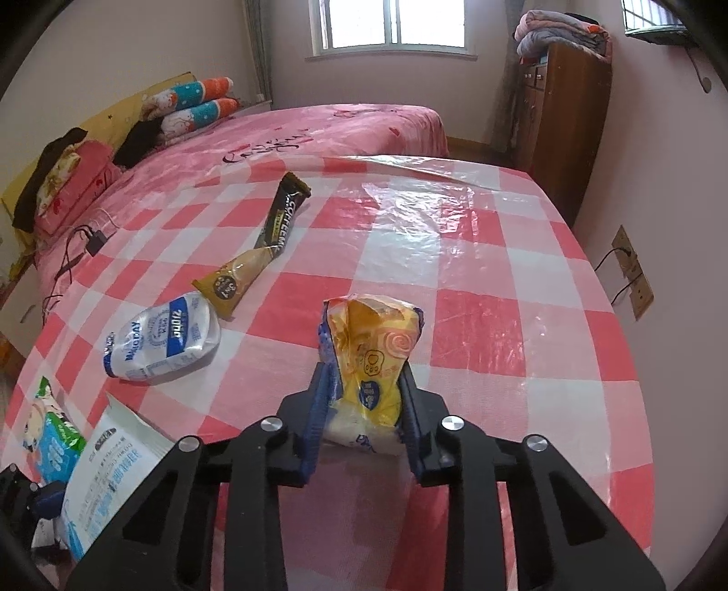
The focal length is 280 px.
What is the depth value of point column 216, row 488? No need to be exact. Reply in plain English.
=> I'd estimate 6 centimeters.
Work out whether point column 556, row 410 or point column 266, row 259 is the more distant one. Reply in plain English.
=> Point column 266, row 259 is deeper.
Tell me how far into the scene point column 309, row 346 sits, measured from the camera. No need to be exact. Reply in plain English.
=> 16 centimeters or so.
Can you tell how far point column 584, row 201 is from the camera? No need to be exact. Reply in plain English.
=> Estimated at 97 centimeters.
